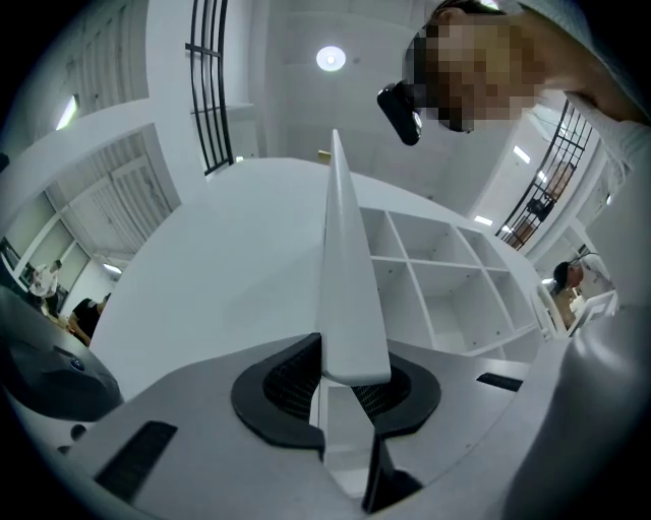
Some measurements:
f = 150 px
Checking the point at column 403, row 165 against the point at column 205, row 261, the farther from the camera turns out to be the point at column 403, row 165.
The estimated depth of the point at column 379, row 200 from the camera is one hundred twenty-eight centimetres.
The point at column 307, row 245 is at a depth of eighty centimetres.
